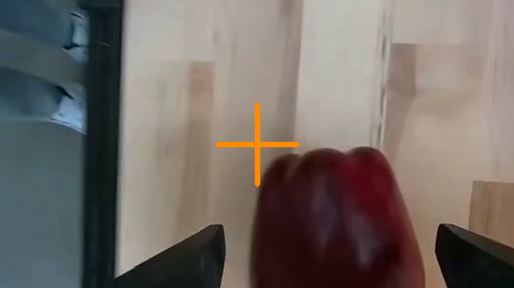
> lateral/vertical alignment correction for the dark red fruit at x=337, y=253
Left 0.0 cm, down 0.3 cm.
